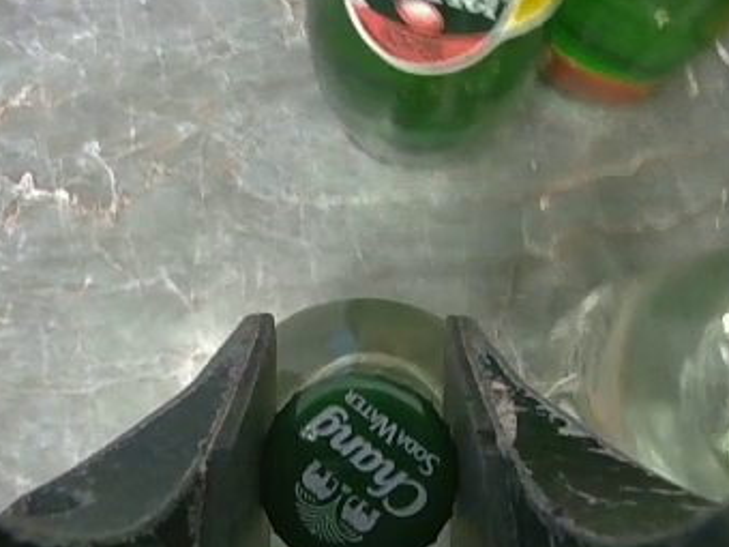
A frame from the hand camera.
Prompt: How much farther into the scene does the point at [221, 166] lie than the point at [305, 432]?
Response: Roughly 0.192 metres

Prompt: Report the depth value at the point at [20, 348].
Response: Roughly 0.280 metres

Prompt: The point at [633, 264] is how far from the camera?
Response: Roughly 0.283 metres

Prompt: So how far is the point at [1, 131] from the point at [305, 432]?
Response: Roughly 0.237 metres

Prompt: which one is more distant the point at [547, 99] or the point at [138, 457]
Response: The point at [547, 99]

